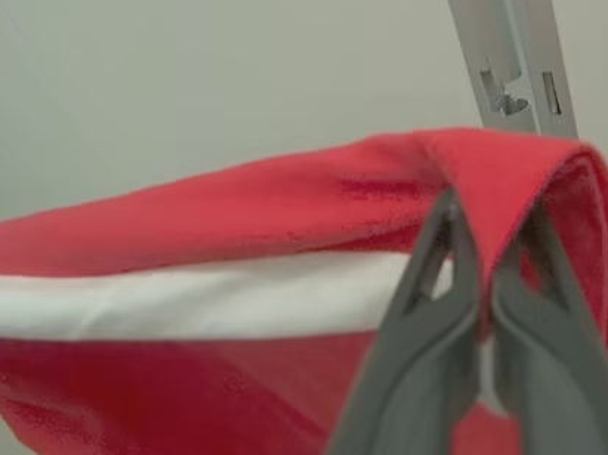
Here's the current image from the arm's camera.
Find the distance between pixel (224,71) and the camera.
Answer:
659mm
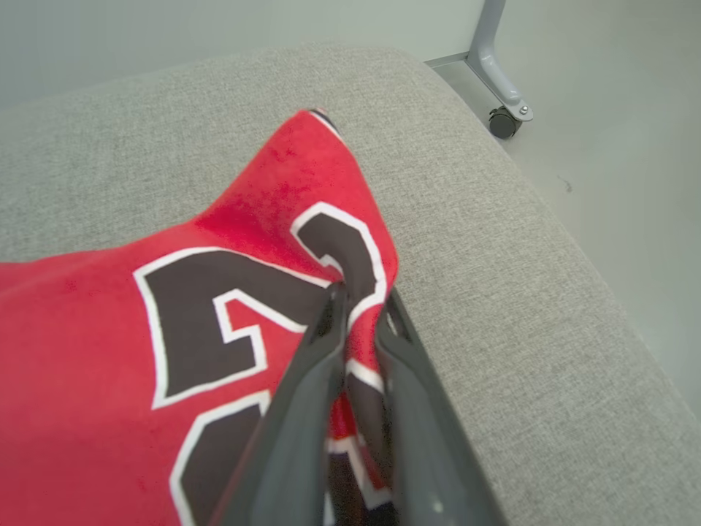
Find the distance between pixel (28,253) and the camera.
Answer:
159mm
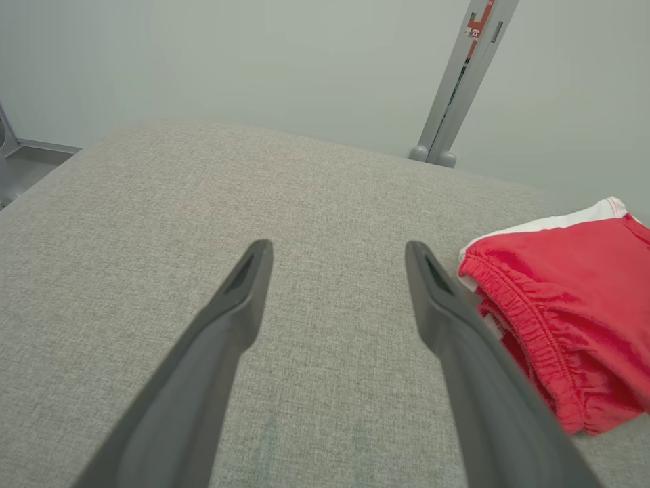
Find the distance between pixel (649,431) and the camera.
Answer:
205mm
